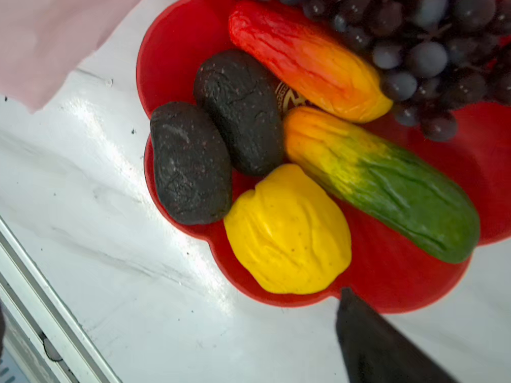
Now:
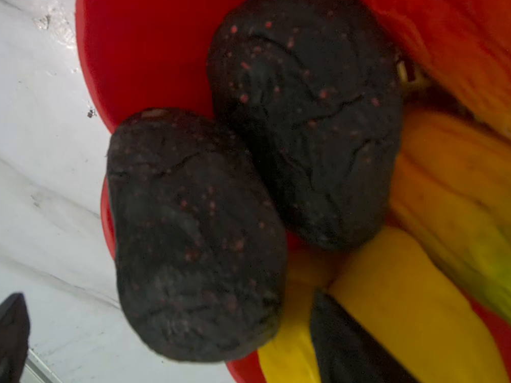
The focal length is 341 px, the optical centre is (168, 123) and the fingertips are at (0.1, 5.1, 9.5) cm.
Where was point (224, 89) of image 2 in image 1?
[199, 93]
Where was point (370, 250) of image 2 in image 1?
[276, 170]
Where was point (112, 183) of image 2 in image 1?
[151, 129]
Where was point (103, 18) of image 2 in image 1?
[148, 68]
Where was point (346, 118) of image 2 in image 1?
[248, 100]
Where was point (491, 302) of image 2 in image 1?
[334, 187]
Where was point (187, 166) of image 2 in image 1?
[183, 113]
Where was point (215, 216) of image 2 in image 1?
[194, 130]
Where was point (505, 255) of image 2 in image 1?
[333, 161]
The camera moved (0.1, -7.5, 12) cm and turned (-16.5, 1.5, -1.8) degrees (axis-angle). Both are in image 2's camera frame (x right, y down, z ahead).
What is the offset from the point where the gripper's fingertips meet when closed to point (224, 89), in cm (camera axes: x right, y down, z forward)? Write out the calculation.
Match in image 1: (199, 93)
Lens distortion: small
Corrected for the turn = (199, 93) rotated by (16.5, -1.5, 1.8) degrees = (194, -10)
Parallax in y = -10 - 89 = -99 px
Pixels from centre = -10 - 123 = -133 px
Depth = (focal length · move down - pixels from centre · move ahead) / parallax = (341 · (-7.5) - (-133) · 12) / (-99) = (-2557.5 - (-1596)) / (-99) = -961.5 / (-99) = 9.7 cm
Right of the camera = (x - centre x) · depth / focal length = (224 - 168) · 9.7 / 341 = 1.6 cm
Down from the camera = (y - centre y) · depth / focal length = (89 - 123) · 9.7 / 341 = -1.0 cm
From the fingertips = (right, down, depth) - fingertips = (1.6, -1.0, 9.7) - (0.1, 5.1, 9.5) = (1.5, -6.1, 0.2) cm
Between the fingers? no
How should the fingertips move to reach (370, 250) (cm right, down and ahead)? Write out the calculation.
Match in image 1: (276, 170)
Lens distortion: small
Corrected for the turn = (276, 170) rotated by (16.5, -1.5, 1.8) degrees = (266, 74)
Parallax in y = 74 - 250 = -176 px
Pixels from centre = 74 - 123 = -49 px
Depth = (focal length · move down - pixels from centre · move ahead) / parallax = (341 · (-7.5) - (-49) · 12) / (-176) = (-2557.5 - (-588)) / (-176) = -1969.5 / (-176) = 11.2 cm
Right of the camera ≈ 6.7 cm
Down from the camera ≈ 3.9 cm
From the fingertips = (right, down, depth) - fingertips = (6.7, 3.9, 11.2) - (0.1, 5.1, 9.5) = (6.6, -1.2, 1.7) cm
Between the fingers? no
